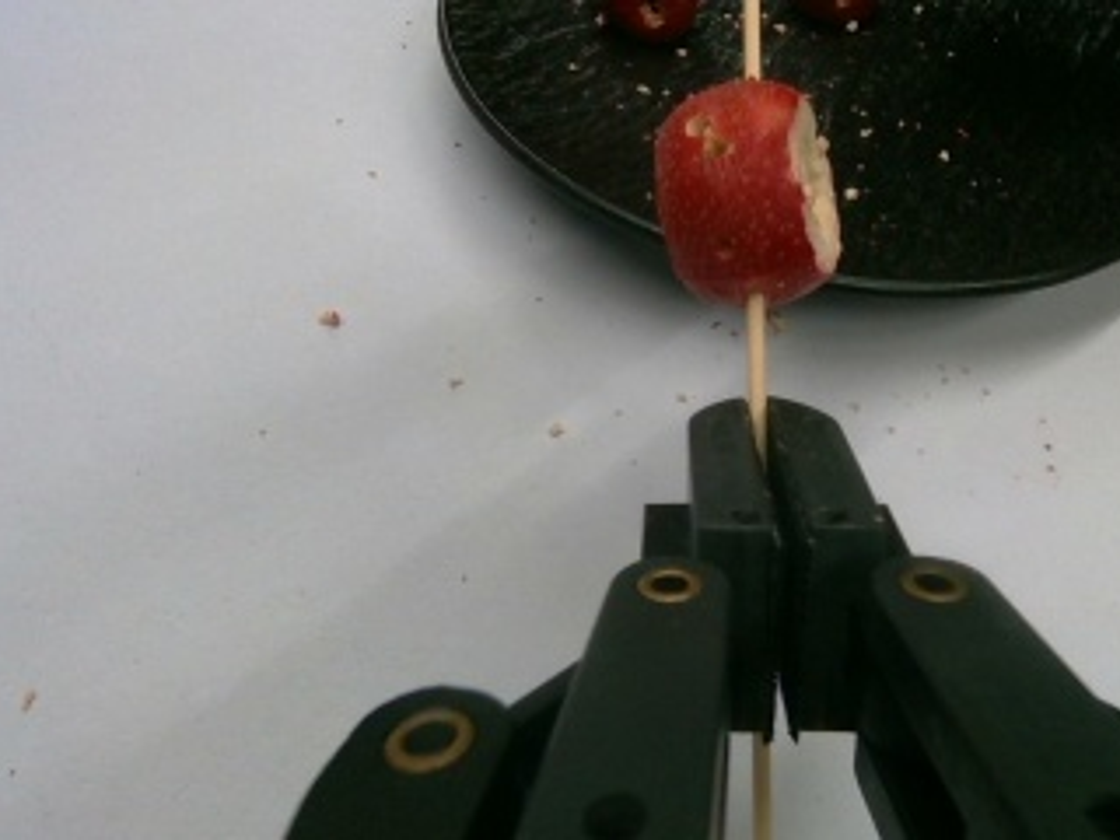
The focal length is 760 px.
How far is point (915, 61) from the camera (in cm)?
22.4
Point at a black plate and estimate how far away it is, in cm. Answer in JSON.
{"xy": [1016, 110], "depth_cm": 21.2}
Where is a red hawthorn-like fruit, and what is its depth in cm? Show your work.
Location: (743, 176)
Endpoints: (747, 82), (747, 295)
Size in the image = 295 - 82 = 213 px
Real size ~ 2.5 cm
Depth = focal length * real size / size in the image = 760 * 2.5 / 213 = 8.9 cm
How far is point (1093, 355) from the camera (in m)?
0.177
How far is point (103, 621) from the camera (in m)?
0.124
